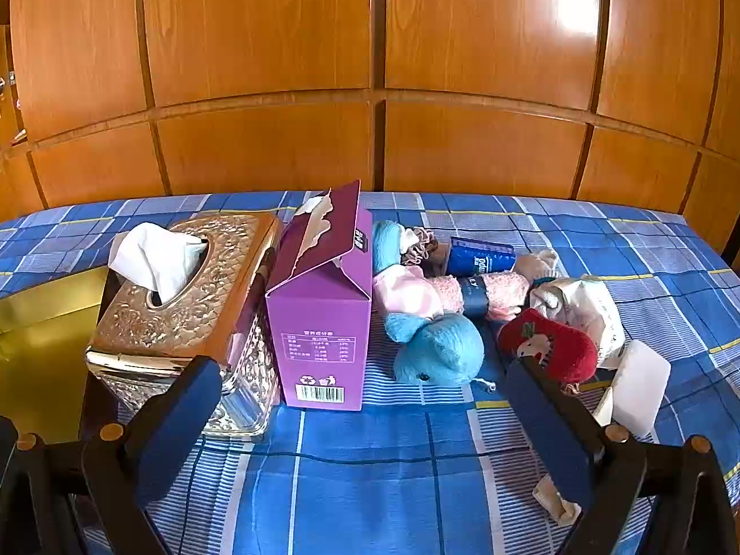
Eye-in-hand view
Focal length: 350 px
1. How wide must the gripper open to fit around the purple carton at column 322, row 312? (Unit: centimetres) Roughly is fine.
About 6 cm.
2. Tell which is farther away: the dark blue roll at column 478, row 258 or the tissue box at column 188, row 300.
The dark blue roll.
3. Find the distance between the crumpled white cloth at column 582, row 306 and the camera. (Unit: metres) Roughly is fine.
About 0.28 m.
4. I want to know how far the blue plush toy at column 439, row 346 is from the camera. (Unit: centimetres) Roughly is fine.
About 24 cm.
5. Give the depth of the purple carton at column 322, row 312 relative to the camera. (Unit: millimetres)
About 197 mm.
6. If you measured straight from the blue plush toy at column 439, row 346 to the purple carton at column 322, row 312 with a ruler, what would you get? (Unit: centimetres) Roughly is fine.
About 9 cm.
